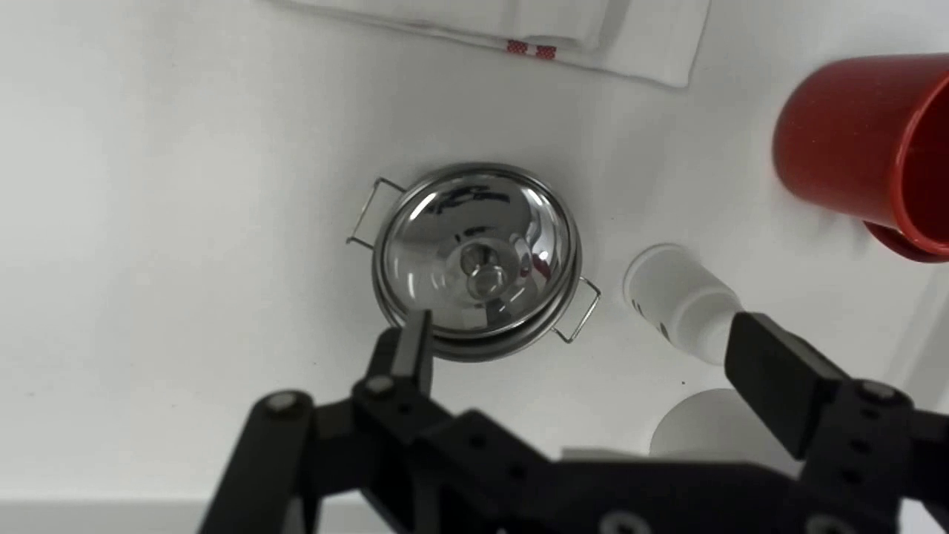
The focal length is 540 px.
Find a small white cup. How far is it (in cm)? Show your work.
Position in the image: (686, 302)
Edge pixels: (660, 331), (711, 274)
Span in pixels = sqrt((711 - 660)^2 + (331 - 274)^2) = 76 px
Physical span: about 3.8 cm
Depth = focal length * physical span / span in pixels = 540 * 3.8 / 76 = 27.0 cm
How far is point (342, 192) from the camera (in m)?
0.263
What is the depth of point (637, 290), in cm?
30.0
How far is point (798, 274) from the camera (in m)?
0.327
